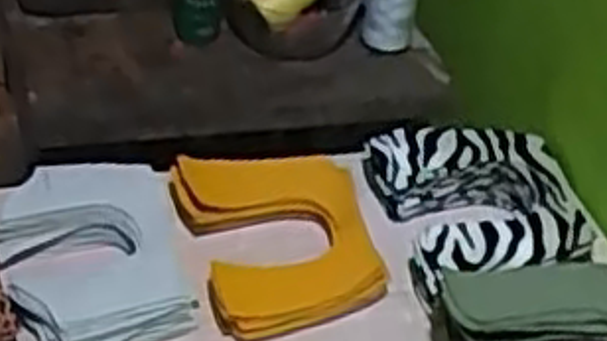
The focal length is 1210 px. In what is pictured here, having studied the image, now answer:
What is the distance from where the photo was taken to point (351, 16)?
112.1 cm

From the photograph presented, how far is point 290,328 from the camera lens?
33.55 inches

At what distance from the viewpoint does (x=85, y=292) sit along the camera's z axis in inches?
32.28

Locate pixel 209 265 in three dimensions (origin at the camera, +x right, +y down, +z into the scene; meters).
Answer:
(-0.067, 0.068, 0.869)

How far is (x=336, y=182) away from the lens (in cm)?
94.8

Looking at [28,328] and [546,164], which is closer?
[28,328]

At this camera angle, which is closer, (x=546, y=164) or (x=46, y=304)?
(x=46, y=304)

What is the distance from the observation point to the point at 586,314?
31.59 inches

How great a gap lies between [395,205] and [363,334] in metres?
0.126

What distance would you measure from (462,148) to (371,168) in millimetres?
71

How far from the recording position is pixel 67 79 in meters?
1.110

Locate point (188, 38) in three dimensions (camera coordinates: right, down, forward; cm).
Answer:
(-10.8, -12.3, 112.9)

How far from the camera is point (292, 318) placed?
0.855 meters

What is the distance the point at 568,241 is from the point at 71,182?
1.193ft

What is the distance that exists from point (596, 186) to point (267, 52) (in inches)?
12.43

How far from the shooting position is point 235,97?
1091 millimetres

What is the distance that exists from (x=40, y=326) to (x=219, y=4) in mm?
410

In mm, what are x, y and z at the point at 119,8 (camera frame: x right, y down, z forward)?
(-178, -156, 1162)

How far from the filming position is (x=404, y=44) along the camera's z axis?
116.0 cm

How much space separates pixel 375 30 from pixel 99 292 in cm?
44.8
